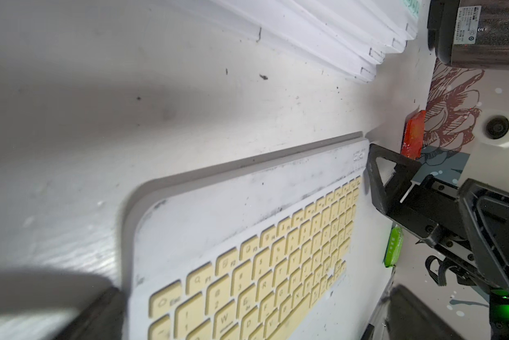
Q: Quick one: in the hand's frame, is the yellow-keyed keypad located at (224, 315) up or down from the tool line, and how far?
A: down: 0.045 m
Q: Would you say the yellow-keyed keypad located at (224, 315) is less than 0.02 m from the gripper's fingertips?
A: no
